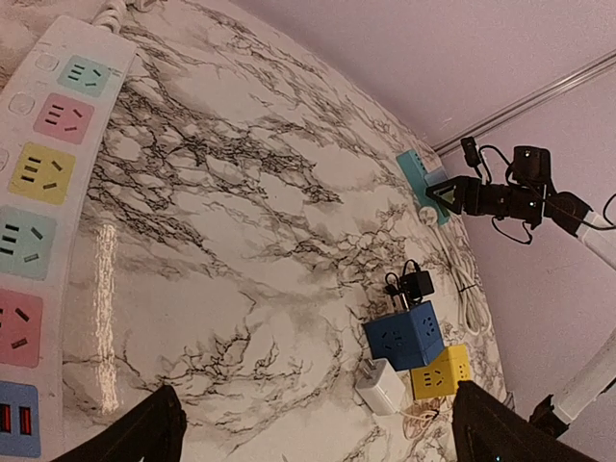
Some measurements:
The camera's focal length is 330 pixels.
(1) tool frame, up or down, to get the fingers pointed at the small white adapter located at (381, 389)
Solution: Move the gripper down.
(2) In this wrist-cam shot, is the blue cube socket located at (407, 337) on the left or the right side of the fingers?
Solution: Right, as far as I can tell.
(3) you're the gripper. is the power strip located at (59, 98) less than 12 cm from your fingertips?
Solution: nope
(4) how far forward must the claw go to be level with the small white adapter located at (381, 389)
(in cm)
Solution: About 12.9 cm.
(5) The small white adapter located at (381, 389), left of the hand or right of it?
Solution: Hmm, right.
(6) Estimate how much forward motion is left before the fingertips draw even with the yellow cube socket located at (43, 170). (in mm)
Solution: 73 mm in the pointing direction.
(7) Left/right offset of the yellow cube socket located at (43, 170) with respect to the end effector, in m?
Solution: It's 0.149 m left.
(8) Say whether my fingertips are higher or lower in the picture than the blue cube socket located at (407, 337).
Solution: In the picture, the fingertips appear lower than the blue cube socket located at (407, 337).
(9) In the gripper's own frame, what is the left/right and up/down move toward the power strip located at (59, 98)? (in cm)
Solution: The sideways and vertical offset from the gripper's axis to the power strip located at (59, 98) is 16.2 cm left and 10.5 cm up.
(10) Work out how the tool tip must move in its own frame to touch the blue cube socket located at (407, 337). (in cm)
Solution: Move the gripper 9.0 cm right, 12.7 cm down and 17.0 cm forward.
